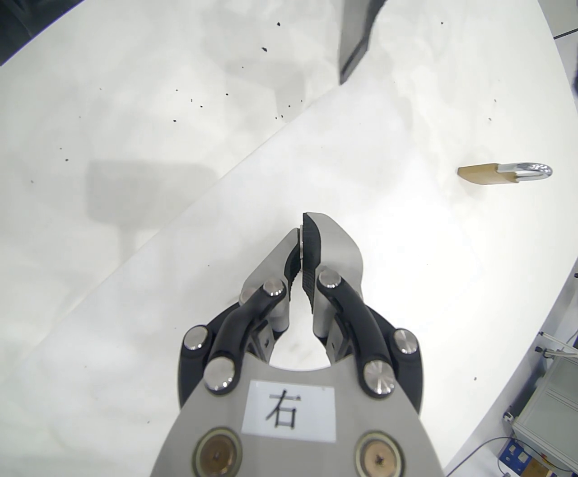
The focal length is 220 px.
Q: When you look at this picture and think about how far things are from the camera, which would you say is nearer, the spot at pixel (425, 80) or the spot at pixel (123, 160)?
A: The spot at pixel (123, 160)
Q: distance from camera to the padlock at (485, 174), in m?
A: 0.189 metres
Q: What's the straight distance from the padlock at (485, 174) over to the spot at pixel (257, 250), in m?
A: 0.214 metres
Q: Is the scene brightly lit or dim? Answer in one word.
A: Bright
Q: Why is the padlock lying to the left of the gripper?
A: The padlock is actually to the right of the gripper, not the left.
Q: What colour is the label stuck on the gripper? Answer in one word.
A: White
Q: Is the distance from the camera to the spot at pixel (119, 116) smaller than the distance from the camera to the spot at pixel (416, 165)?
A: Yes
